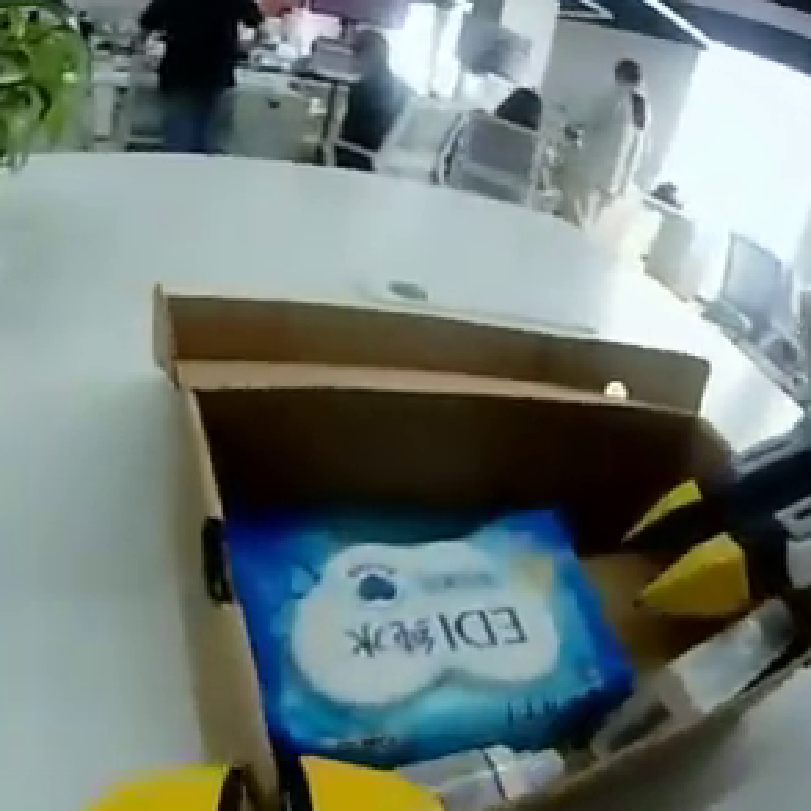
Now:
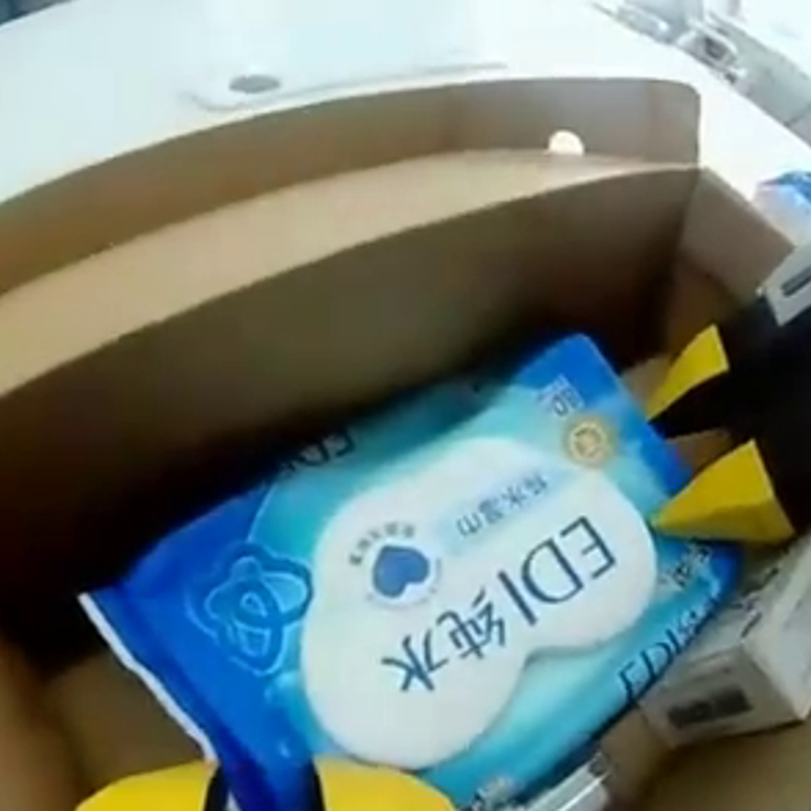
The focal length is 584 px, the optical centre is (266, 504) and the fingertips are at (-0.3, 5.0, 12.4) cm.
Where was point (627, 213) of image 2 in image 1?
[638, 432]
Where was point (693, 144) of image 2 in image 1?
[698, 401]
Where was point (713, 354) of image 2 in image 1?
[689, 493]
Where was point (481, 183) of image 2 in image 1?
[550, 392]
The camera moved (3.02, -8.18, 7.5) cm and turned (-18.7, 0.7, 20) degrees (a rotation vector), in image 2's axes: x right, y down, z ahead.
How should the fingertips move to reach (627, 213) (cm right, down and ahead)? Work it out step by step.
Same point in image 1: (638, 432)
Lens distortion: too large to triangulate
Depth ≈ 15.4 cm
Right of the camera ≈ 12.4 cm
Down from the camera ≈ -10.0 cm
From the fingertips = (right, down, depth) - fingertips = (12.4, -10.0, 15.4) - (-0.3, 5.0, 12.4) = (12.7, -15.0, 3.0) cm
Between the fingers? no
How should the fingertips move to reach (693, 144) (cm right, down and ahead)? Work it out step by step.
Same point in image 1: (698, 401)
Lens distortion: too large to triangulate
Depth ≈ 15.0 cm
Right of the camera ≈ 16.9 cm
Down from the camera ≈ -14.2 cm
From the fingertips = (right, down, depth) - fingertips = (16.9, -14.2, 15.0) - (-0.3, 5.0, 12.4) = (17.2, -19.2, 2.6) cm
Between the fingers? no
